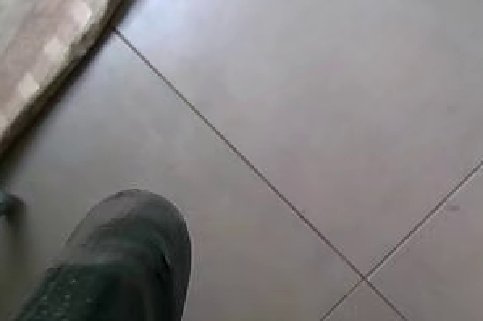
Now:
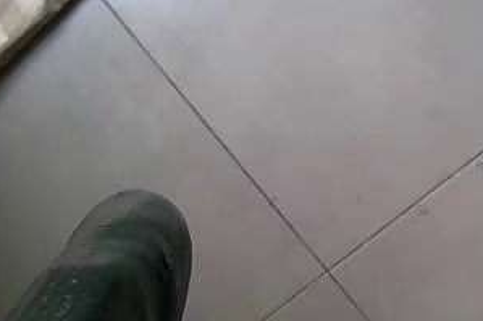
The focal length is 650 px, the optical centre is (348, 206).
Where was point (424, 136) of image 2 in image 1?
[444, 132]
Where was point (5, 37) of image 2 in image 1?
[36, 86]
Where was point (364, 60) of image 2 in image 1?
[377, 65]
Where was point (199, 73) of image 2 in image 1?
[220, 97]
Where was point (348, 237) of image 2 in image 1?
[381, 243]
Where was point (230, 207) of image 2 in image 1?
[262, 225]
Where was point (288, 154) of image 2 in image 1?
[313, 166]
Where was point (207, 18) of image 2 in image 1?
[223, 44]
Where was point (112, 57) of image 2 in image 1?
[137, 93]
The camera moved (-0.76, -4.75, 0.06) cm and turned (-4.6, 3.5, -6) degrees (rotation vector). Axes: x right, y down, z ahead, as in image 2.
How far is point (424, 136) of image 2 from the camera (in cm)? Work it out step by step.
Same point in image 1: (444, 132)
Lens distortion: small
Without the rotation = (444, 132) rotated by (4.6, -3.5, 6) degrees = (415, 88)
Parallax in y = 88 − 136 = -48 px
Pixels from centre = 88 − 206 = -118 px
Depth = (focal length × move down − pixels from centre × move ahead) / parallax = (650 × (-4.75) − (-118) × 0.06) / (-48) = (-3087.5 − (-7.08)) / (-48) = -3080.42 / (-48) = 64.2 cm
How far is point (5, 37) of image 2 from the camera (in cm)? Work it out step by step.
Same point in image 1: (36, 86)
Lens distortion: small
Without the rotation = (36, 86) rotated by (4.6, -3.5, 6) degrees = (-3, -10)
Parallax in y = -10 − 37 = -47 px
Pixels from centre = -10 − 206 = -216 px
Depth = (focal length × move down − pixels from centre × move ahead) / parallax = (650 × (-4.75) − (-216) × 0.06) / (-47) = (-3087.5 − (-12.96)) / (-47) = -3074.54 / (-47) = 65.4 cm
